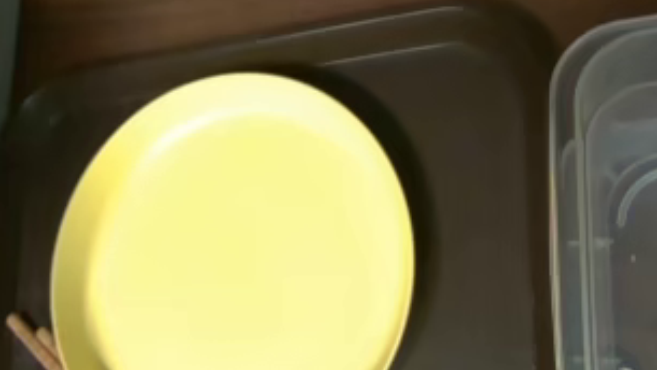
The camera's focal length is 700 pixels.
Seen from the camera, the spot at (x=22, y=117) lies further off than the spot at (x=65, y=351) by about 2.4 inches.
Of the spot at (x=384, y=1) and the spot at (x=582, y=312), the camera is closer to the spot at (x=582, y=312).
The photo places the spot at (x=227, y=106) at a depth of 13.5 inches.
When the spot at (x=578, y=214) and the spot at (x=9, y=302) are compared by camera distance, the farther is the spot at (x=9, y=302).
